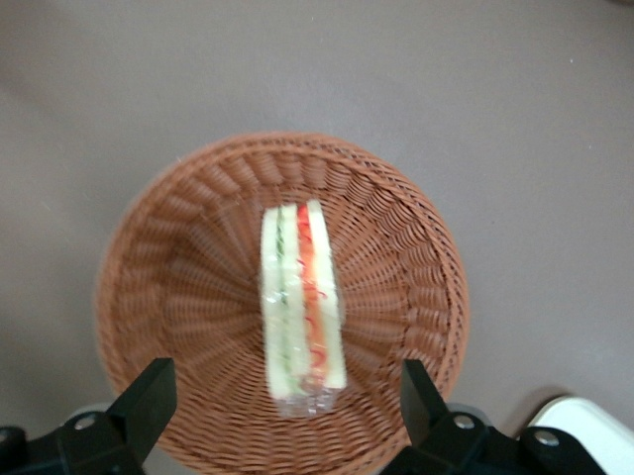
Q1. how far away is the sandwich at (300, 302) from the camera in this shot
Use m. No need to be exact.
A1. Its depth is about 0.25 meters.

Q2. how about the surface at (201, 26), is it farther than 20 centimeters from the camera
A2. yes

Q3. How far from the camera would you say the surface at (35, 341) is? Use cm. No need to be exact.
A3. Around 35 centimeters.

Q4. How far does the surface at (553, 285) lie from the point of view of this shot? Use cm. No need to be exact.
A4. Somewhere near 37 centimeters.

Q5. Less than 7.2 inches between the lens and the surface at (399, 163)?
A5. no

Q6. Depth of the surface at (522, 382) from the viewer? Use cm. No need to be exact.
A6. 37 centimeters.

